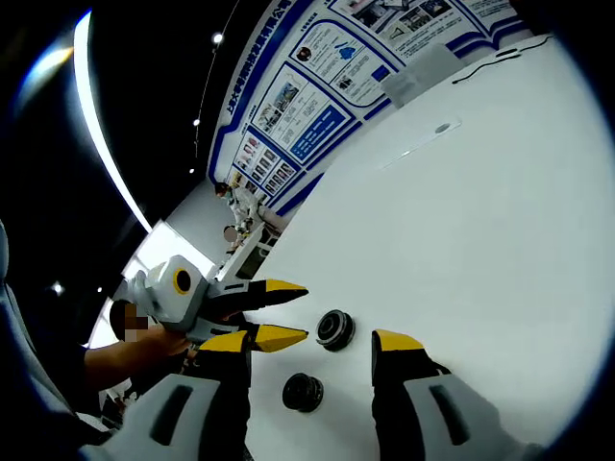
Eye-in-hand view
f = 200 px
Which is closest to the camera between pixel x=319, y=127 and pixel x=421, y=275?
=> Pixel x=421, y=275
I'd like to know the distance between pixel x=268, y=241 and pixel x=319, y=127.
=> About 1485 mm
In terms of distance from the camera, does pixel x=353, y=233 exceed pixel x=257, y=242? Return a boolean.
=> False
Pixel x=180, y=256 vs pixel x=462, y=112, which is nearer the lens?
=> Pixel x=180, y=256
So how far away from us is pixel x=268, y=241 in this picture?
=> About 2254 mm
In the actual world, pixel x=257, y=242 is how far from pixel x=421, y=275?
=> About 2024 mm
